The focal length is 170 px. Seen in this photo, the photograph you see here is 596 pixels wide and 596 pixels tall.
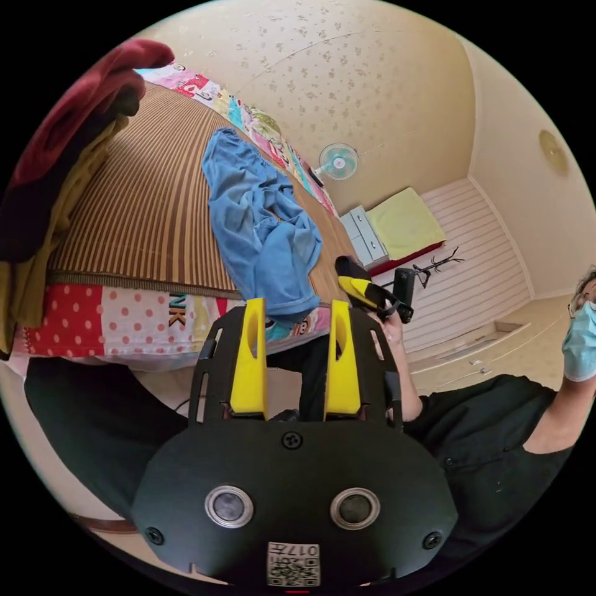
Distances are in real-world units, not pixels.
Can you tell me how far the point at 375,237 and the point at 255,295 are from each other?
2.374 m

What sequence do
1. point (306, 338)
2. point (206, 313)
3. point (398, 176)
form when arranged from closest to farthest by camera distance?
point (206, 313)
point (306, 338)
point (398, 176)

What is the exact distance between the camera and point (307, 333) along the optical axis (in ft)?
1.555

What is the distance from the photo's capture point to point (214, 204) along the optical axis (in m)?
0.303

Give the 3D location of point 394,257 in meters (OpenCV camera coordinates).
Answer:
(1.366, -0.577, 2.216)

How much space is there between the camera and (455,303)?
191.6 cm

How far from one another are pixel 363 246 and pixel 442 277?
4.238ft

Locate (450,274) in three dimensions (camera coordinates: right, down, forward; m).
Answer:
(2.232, -0.363, 1.962)

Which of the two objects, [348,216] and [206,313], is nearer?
[206,313]

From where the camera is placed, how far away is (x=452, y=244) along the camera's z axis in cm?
194.8

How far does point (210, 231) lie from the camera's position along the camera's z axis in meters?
0.283

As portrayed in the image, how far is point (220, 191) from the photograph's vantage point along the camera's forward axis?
330 mm

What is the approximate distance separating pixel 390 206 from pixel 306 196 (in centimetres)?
202.5

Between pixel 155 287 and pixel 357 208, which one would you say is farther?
pixel 357 208

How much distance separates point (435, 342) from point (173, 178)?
304.7 centimetres

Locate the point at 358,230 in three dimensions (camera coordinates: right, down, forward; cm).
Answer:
(86.6, -97.2, 234.1)

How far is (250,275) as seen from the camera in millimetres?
311

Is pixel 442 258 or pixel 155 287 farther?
pixel 442 258

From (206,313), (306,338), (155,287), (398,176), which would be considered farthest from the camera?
(398,176)

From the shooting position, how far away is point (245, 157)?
517 millimetres

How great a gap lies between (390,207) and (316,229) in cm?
234.4

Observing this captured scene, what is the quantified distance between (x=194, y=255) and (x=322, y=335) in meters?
0.479

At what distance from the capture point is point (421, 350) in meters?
2.171
